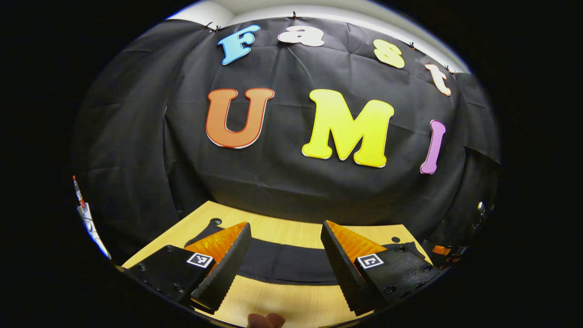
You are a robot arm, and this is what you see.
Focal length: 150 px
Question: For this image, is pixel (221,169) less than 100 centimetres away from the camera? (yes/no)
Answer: yes

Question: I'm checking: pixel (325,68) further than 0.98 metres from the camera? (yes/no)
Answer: no

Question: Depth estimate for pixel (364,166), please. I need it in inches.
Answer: about 19.3 inches

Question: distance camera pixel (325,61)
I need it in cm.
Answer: about 41.4 centimetres

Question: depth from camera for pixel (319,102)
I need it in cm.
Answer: about 46.1 centimetres

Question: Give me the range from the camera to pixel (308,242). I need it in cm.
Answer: about 49.3 centimetres

